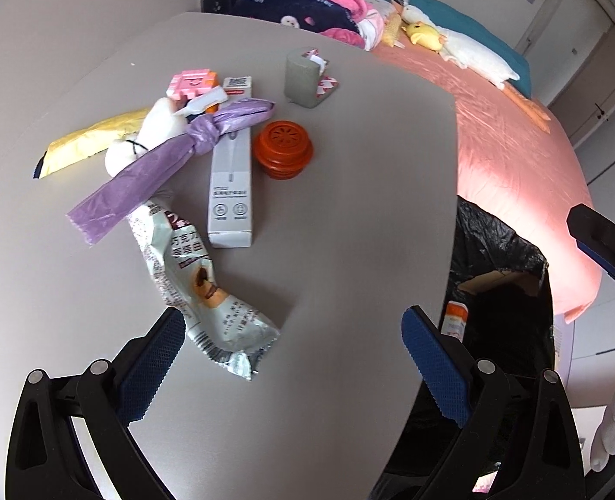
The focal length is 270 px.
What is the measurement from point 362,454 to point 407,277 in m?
0.136

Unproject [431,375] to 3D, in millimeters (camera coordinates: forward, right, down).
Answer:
(79, 44, 44)

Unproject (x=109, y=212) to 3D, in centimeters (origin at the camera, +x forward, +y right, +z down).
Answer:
(11.0, -10.3, -1.9)

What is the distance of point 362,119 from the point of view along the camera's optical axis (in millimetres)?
244

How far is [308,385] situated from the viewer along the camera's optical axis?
0.503 feet

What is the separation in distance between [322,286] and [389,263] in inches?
2.18

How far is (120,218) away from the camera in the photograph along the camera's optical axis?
114mm

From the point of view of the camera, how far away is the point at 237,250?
17.5 centimetres

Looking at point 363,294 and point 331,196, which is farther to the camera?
point 331,196

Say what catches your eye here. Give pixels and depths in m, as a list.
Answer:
- silver snack wrapper (190, 278): 0.148 m
- counter (337, 182): 0.209 m

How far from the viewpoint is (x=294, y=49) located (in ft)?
0.907

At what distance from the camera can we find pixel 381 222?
204 mm

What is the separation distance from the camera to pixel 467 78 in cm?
95.2

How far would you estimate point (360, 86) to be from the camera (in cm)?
26.6

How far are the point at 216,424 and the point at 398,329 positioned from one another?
13.9cm

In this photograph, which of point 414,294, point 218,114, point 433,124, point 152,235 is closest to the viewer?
point 152,235

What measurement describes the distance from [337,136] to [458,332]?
44.7 centimetres

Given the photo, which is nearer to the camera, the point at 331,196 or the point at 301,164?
the point at 301,164
